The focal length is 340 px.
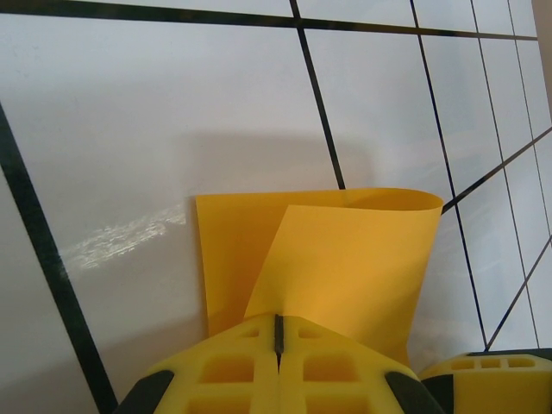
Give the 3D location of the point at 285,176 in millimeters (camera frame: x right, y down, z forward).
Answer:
(4, -11, 117)

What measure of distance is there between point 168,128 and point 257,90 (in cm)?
3.5

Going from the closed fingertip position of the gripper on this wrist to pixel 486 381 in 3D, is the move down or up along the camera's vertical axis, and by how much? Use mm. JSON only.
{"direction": "down", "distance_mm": 40}

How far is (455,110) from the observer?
215mm

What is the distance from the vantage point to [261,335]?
0.260ft

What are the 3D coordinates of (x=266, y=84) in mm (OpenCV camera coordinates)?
(-3, -42, 115)

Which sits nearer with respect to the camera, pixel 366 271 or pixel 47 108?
pixel 47 108

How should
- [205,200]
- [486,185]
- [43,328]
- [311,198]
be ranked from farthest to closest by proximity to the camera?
[486,185] > [311,198] > [205,200] > [43,328]

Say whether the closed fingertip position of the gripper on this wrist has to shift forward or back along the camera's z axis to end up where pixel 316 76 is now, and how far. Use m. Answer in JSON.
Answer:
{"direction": "forward", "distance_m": 0.038}

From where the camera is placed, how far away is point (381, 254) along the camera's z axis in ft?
0.36

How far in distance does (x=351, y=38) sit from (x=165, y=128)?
0.330 feet

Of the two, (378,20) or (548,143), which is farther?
(548,143)

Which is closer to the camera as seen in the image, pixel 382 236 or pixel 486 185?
pixel 382 236

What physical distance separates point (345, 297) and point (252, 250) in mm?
34

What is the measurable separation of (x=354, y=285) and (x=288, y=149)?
51 millimetres

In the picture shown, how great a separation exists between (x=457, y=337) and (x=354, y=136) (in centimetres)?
13.4

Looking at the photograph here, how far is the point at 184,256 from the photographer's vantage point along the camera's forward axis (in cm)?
9.2

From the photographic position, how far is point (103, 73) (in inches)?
3.23

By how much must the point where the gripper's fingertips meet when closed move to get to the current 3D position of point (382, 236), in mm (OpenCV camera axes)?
(33, -25, 15)

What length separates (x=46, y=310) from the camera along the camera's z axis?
7.1 cm

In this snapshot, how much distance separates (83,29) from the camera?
80 millimetres

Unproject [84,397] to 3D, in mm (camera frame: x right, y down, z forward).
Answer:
(-42, 41, 74)

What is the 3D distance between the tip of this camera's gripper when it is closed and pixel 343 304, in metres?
0.03

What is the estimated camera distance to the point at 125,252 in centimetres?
8.2

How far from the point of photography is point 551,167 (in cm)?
36.9

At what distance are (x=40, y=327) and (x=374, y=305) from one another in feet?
0.32

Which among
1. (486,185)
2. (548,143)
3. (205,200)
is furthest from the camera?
(548,143)
